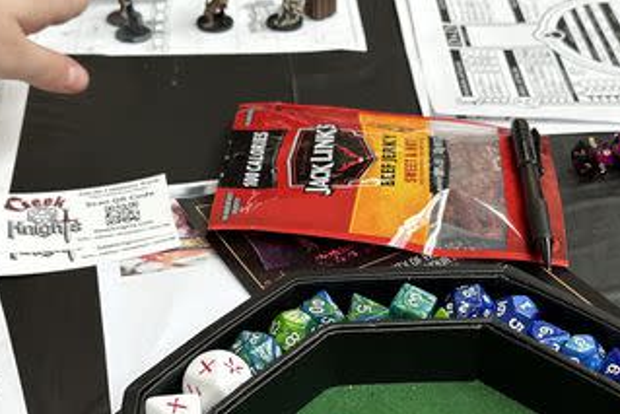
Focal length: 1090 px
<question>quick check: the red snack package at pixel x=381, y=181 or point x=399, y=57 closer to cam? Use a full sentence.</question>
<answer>Between the red snack package at pixel x=381, y=181 and point x=399, y=57, the one that comes first in depth is the red snack package at pixel x=381, y=181.</answer>
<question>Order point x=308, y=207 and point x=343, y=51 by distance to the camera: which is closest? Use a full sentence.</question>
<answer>Out of point x=308, y=207 and point x=343, y=51, closest to the camera is point x=308, y=207.</answer>
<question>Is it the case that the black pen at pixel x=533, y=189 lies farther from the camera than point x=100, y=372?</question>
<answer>yes</answer>
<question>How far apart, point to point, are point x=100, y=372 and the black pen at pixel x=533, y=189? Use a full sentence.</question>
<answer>The distance separating point x=100, y=372 and the black pen at pixel x=533, y=189 is roughly 22.1 centimeters.</answer>
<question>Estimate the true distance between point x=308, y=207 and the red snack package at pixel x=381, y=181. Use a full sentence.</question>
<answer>A string stretched from point x=308, y=207 to the red snack package at pixel x=381, y=181 would measure 4.2 centimeters.</answer>
